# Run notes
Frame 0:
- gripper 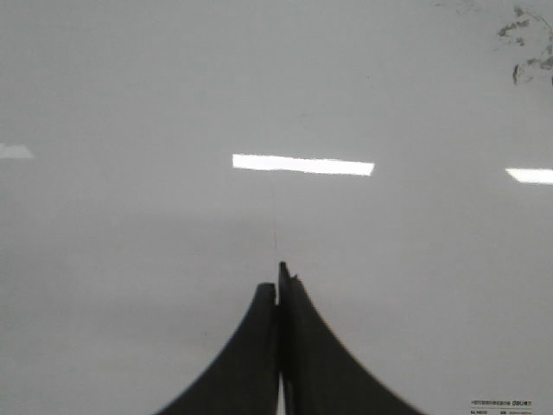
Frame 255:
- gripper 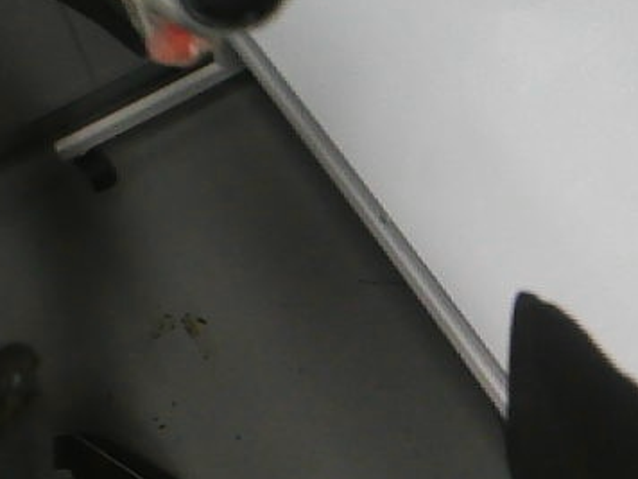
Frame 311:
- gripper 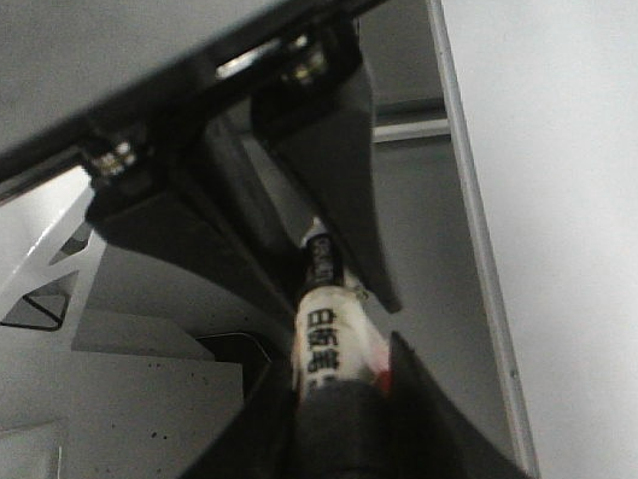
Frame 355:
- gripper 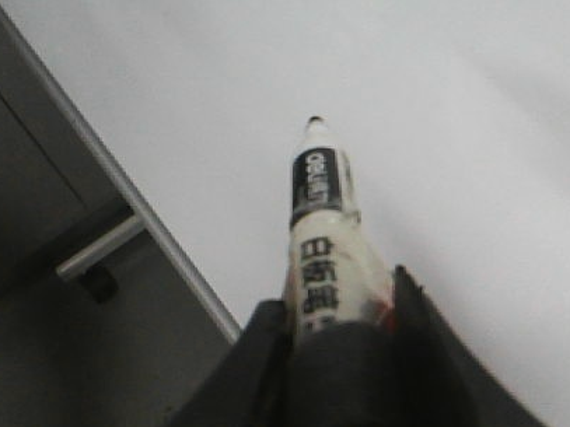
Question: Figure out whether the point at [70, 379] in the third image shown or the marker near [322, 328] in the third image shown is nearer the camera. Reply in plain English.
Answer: The nearer to the camera, of the marker near [322, 328] in the third image shown and the point at [70, 379] in the third image shown, is the marker near [322, 328] in the third image shown.

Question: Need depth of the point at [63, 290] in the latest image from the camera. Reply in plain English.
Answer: The distance from the camera to the point at [63, 290] in the latest image is 135.6cm.

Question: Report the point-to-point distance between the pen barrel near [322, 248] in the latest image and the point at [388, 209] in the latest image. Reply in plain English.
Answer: The distance of the pen barrel near [322, 248] in the latest image from the point at [388, 209] in the latest image is about 21.6cm.

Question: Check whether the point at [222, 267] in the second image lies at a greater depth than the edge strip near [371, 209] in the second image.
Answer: Yes

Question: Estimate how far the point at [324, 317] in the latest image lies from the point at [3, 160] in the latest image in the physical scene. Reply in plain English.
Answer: The Euclidean distance from the point at [3, 160] in the latest image to the point at [324, 317] in the latest image measures 105.0cm.

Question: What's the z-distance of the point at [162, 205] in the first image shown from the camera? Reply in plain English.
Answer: From the lens, the point at [162, 205] in the first image shown is about 32.2cm away.

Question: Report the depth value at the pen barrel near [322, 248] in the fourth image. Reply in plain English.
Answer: The estimated depth of the pen barrel near [322, 248] in the fourth image from the camera is 12.7cm.

